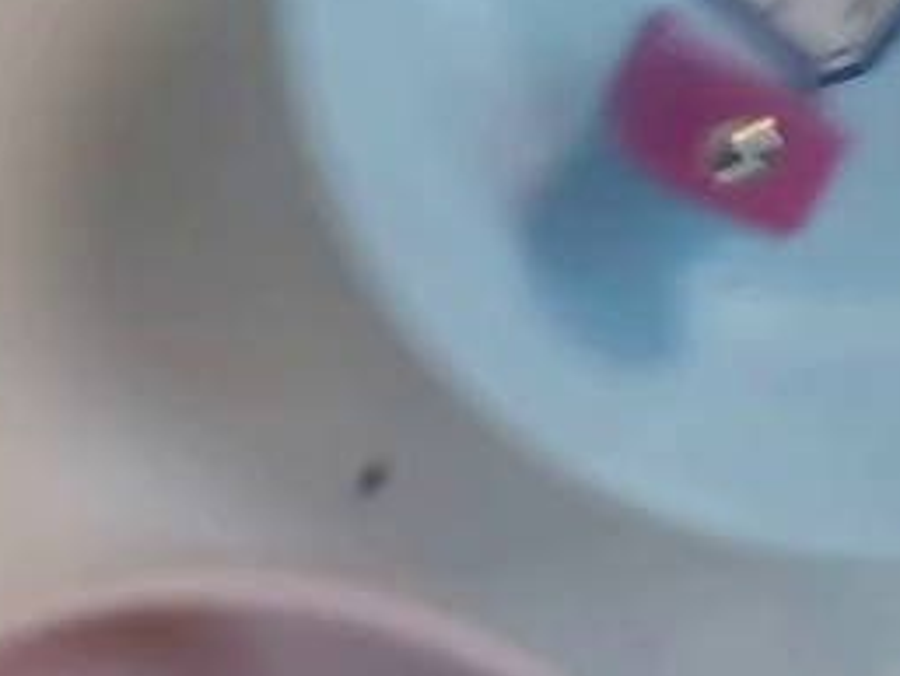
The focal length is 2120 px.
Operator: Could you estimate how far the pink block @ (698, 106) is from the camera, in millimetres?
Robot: About 225mm.
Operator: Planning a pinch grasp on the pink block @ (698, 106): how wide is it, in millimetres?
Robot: Probably around 15mm.
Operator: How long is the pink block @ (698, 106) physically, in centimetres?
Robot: 2.5cm or so.
